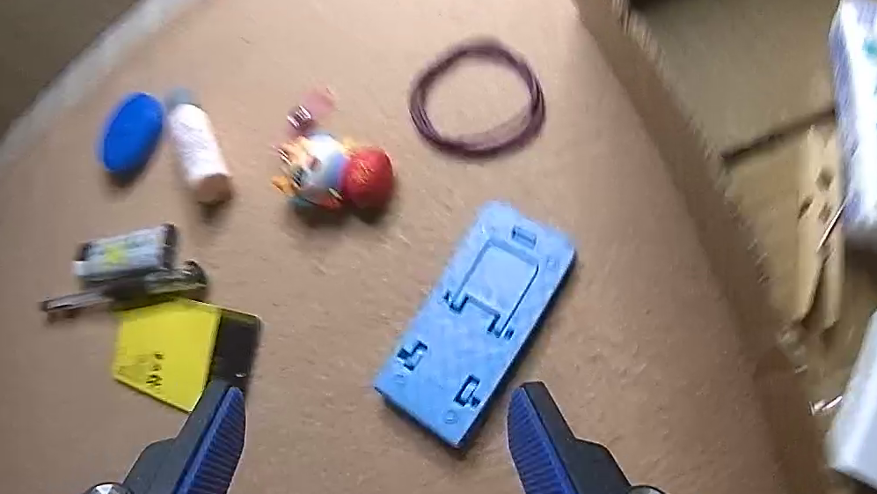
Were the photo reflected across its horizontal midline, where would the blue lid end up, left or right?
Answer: left
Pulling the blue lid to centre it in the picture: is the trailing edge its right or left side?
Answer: left
